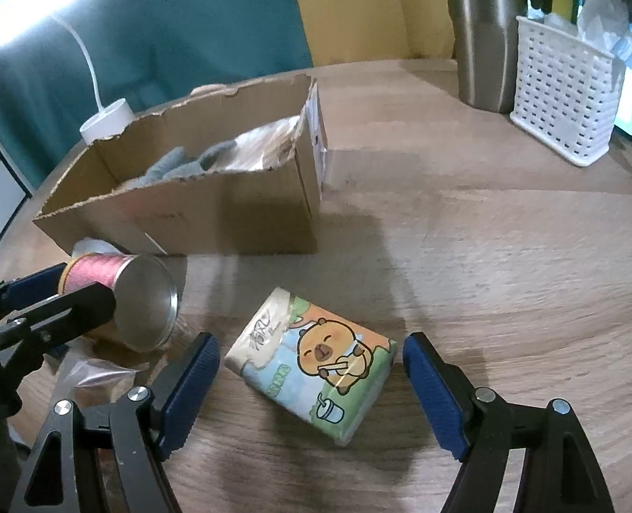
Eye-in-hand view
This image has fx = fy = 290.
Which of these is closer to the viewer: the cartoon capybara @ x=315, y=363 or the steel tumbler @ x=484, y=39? cartoon capybara
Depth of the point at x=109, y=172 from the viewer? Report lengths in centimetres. 26.7
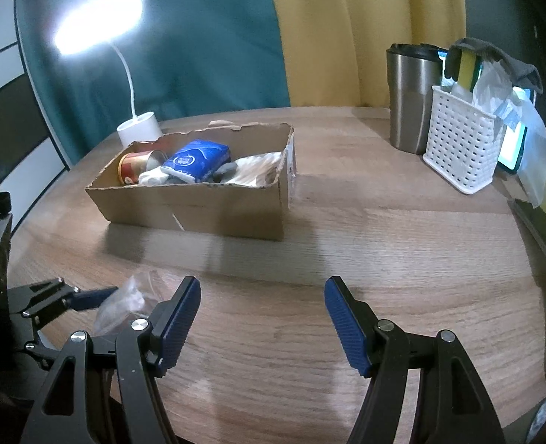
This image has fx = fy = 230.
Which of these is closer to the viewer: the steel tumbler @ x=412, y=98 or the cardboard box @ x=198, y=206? cardboard box
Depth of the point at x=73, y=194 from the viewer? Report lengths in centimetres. 36.5
